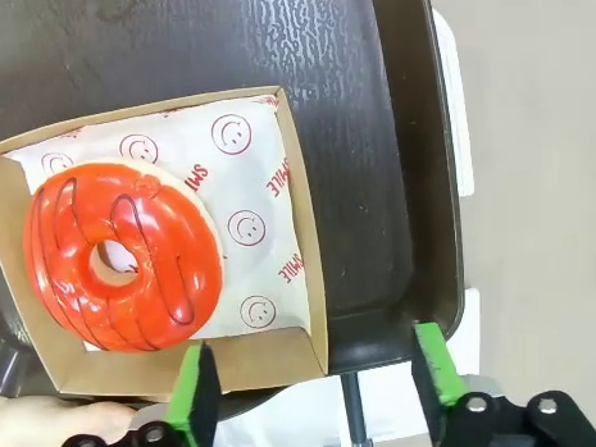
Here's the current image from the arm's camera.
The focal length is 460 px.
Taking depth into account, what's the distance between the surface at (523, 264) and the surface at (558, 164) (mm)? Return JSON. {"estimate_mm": 112}
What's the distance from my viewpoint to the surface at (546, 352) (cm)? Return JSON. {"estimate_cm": 49.8}
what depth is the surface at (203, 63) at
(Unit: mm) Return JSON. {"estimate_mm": 216}
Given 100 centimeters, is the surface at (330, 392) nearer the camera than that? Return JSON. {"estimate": true}
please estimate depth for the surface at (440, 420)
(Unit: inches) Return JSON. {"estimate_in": 4.2}
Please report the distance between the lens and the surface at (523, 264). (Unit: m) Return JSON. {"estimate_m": 0.460}
